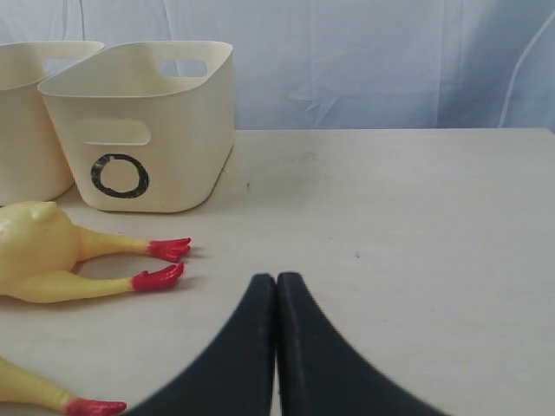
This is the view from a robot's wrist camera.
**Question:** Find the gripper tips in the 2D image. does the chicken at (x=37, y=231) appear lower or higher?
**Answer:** The chicken at (x=37, y=231) is higher in the 2D image.

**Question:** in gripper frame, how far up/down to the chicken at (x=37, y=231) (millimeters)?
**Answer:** The gripper should go 87mm down.

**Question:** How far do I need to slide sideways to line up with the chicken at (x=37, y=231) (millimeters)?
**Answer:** Something like 196mm left.

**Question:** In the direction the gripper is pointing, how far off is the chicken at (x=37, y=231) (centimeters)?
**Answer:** That'd be 22.7cm.

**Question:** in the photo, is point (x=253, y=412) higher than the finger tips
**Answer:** No.

